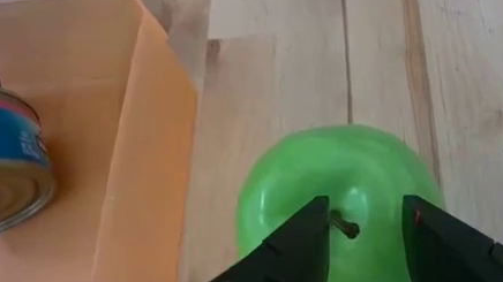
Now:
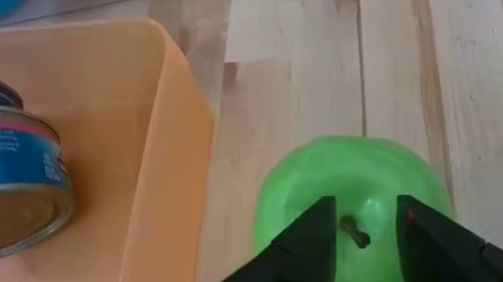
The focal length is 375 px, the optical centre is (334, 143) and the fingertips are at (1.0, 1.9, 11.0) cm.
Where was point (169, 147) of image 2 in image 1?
[147, 120]
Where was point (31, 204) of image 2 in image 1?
[10, 181]
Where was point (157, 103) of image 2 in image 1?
[132, 75]
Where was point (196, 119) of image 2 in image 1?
[177, 94]
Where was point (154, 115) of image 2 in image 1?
[129, 88]
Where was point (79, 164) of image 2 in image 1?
[60, 143]
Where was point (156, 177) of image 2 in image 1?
[133, 149]
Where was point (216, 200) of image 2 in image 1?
[200, 178]
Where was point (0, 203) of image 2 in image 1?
out of view
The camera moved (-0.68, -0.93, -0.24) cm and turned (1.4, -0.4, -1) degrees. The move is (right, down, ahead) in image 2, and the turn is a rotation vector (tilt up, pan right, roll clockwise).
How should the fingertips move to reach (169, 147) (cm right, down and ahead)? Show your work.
Same point in image 1: (147, 120)
Lens distortion: small
Corrected for the turn = (147, 120) rotated by (-1.4, 0.4, 1) degrees = (151, 126)
Disparity in y = 126 - 147 = -21 px
Pixels from centre = 126 - 143 = -17 px
Depth = (focal length · move down - pixels from centre · move ahead) / disparity = (375 · (-0.93) - (-17) · (-0.24)) / (-21) = (-348.75 - 4.08) / (-21) = -352.83 / (-21) = 16.8 cm
Right of the camera = (x - centre x) · depth / focal length = (169 - 334) · 16.8 / 375 = -7.4 cm
Down from the camera = (y - centre y) · depth / focal length = (147 - 143) · 16.8 / 375 = 0.2 cm
From the fingertips = (right, down, depth) - fingertips = (-7.4, 0.2, 16.8) - (1.0, 1.9, 11.0) = (-8.4, -1.7, 5.8) cm
If I closed now, would that point be between the fingertips? no
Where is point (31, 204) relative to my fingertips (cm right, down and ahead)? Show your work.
Same point in image 1: (10, 181)
Lens distortion: small
Corrected for the turn = (10, 181) rotated by (-1.4, 0.4, 1) degrees = (13, 184)
Disparity in y = 184 - 204 = -20 px
Pixels from centre = 184 - 143 = 41 px
Depth = (focal length · move down - pixels from centre · move ahead) / disparity = (375 · (-0.93) - 41 · (-0.24)) / (-20) = (-348.75 - (-9.84)) / (-20) = -338.91 / (-20) = 16.9 cm
Right of the camera ≈ -13.8 cm
Down from the camera ≈ 2.8 cm
From the fingertips = (right, down, depth) - fingertips = (-13.8, 2.8, 16.9) - (1.0, 1.9, 11.0) = (-14.8, 0.9, 5.9) cm
If I closed now, would that point be between the fingertips? no
